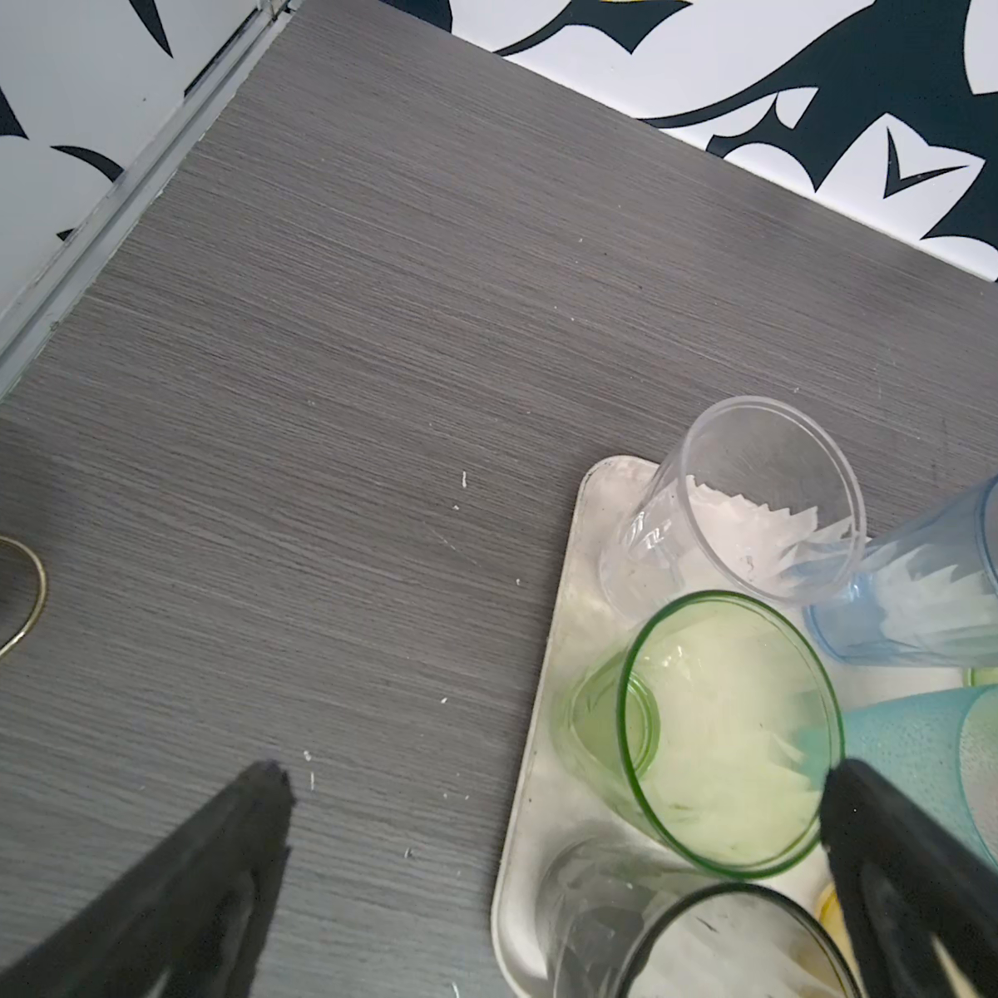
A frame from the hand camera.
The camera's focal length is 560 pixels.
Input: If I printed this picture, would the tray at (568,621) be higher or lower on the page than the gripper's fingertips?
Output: higher
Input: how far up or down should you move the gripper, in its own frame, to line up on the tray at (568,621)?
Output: 12.4 cm down
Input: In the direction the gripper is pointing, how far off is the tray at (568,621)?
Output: approximately 18.9 cm
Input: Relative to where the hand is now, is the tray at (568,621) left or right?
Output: right
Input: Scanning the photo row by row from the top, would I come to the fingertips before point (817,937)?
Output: yes
